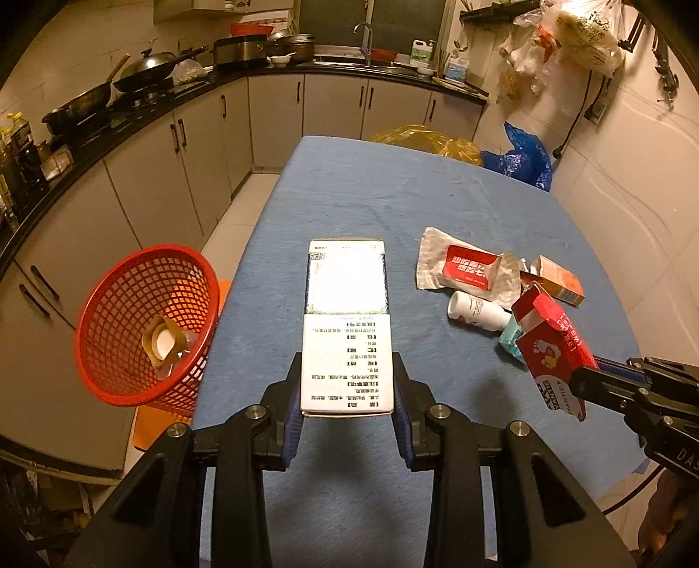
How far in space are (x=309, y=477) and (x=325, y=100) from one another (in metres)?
1.699

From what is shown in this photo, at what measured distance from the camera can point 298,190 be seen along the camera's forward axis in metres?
0.385

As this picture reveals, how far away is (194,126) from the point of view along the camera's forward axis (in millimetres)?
872

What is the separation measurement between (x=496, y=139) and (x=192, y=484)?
5.270 ft

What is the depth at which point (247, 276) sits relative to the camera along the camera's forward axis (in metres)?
0.276

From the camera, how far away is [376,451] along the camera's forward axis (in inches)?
7.37

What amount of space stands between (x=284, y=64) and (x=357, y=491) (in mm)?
1892

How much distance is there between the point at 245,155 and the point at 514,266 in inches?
68.35

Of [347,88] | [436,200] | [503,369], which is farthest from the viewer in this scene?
[347,88]

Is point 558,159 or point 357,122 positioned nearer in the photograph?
point 558,159

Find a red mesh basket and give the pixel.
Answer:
(140, 323)

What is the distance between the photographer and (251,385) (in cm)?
20.8

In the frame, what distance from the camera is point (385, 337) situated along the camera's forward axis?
0.339ft

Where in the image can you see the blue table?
(393,197)

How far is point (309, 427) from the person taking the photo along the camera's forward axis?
194mm

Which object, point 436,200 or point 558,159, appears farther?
point 558,159

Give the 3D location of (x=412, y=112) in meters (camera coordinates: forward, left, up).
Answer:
(1.309, -0.381, 1.062)

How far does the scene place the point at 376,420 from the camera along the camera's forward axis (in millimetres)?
204

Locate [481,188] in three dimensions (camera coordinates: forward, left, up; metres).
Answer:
(0.482, -0.277, 0.213)
